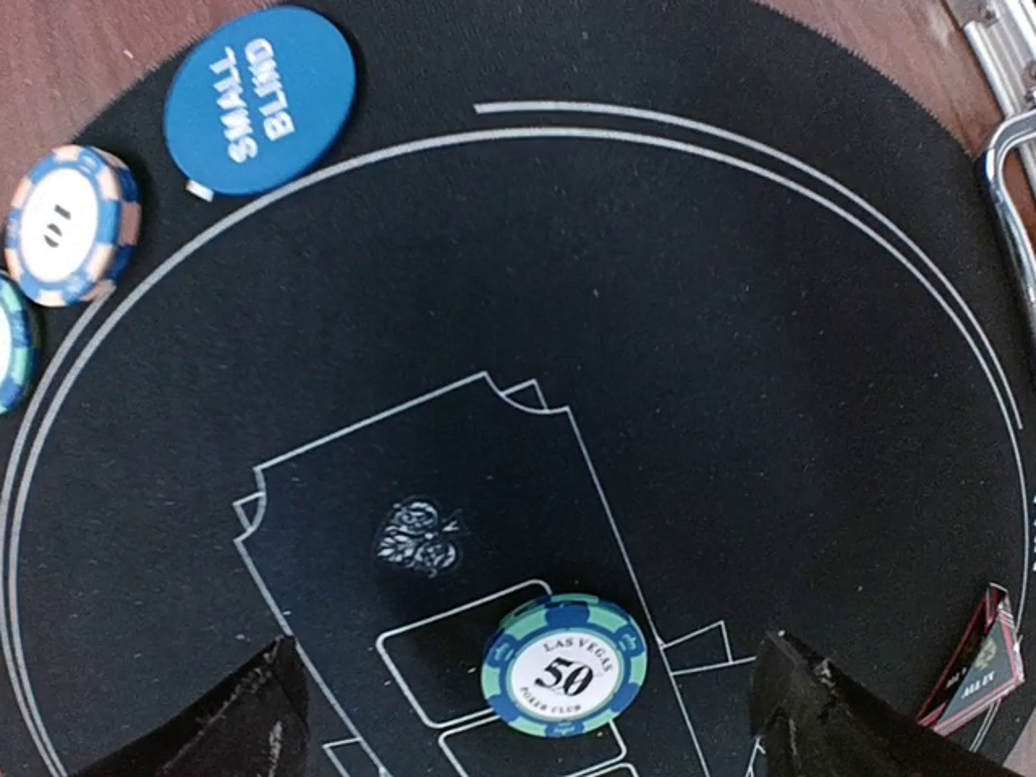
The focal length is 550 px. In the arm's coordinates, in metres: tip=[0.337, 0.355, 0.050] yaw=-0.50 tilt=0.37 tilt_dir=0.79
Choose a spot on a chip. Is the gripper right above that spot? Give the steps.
Chip: pixel (567, 659)
Where the gripper would land: (522, 621)
Error right in the picture ≈ 0.010 m
Error up in the picture ≈ -0.010 m
Picture right, in the arm's axes = (cos(yaw), sin(yaw)) = (cos(-0.50), sin(-0.50)) = (0.878, -0.479)
Picture up, in the arm's axes = (-sin(yaw), cos(yaw)) = (0.479, 0.878)
Move = error right × picture right + error up × picture up = 0.010 × (0.878, -0.479) + (-0.010) × (0.479, 0.878) = (0.004, -0.014) m
New position = tip + move = (0.337, 0.355) + (0.004, -0.014) = (0.341, 0.341) m
Length of the move = √(0.004² + (-0.014)²) = 0.015 m
Lined up (within 0.02 m)? 0.015 < 0.02, so yes
